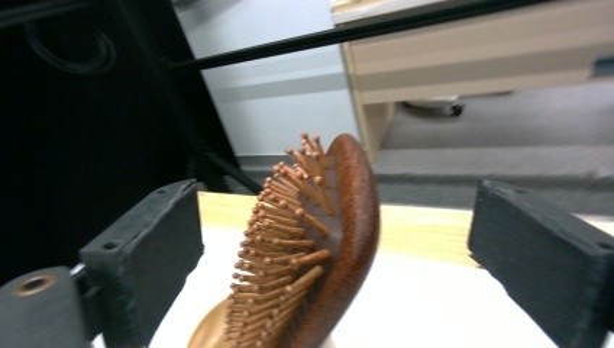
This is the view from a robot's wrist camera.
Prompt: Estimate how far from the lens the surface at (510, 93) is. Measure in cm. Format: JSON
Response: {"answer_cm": 171.7}

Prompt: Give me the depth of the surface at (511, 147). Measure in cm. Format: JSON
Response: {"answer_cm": 136.0}

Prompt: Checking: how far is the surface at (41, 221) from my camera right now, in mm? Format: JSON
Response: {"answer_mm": 1121}

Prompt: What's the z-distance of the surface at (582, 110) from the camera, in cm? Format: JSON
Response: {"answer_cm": 142.7}

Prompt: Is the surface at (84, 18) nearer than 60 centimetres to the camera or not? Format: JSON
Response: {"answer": false}

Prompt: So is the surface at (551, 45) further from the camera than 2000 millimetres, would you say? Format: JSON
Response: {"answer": false}

